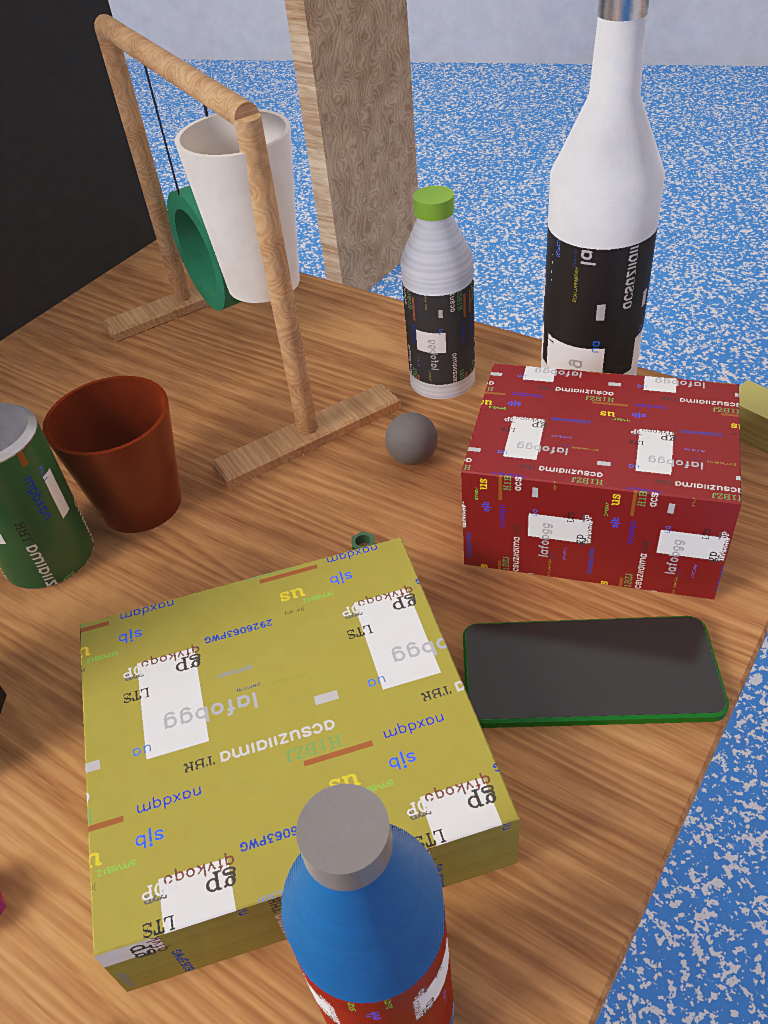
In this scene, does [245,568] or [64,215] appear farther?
[64,215]

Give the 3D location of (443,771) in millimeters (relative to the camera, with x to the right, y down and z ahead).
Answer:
(30, 130, 437)

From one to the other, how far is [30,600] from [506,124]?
300.2 centimetres

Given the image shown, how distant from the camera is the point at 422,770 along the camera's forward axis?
1.440 ft

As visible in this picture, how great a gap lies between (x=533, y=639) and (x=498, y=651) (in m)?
0.024

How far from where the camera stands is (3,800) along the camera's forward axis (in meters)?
0.506

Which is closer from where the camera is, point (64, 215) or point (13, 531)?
point (13, 531)

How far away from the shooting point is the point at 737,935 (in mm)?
1178

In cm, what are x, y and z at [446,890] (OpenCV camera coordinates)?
(3.2, 19.5, 44.7)

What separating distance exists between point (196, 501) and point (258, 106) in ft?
10.699

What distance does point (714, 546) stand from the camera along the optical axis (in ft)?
1.732

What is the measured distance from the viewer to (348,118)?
2.087 m

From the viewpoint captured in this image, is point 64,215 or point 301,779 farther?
point 64,215

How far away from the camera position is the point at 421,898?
0.992ft

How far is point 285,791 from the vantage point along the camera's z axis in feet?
1.435

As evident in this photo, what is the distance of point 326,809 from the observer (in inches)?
11.11

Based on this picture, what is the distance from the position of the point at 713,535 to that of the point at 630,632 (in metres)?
0.077

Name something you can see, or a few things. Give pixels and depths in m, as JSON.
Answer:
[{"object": "cup", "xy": [233, 198], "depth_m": 0.559}, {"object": "box", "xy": [259, 741], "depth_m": 0.459}]
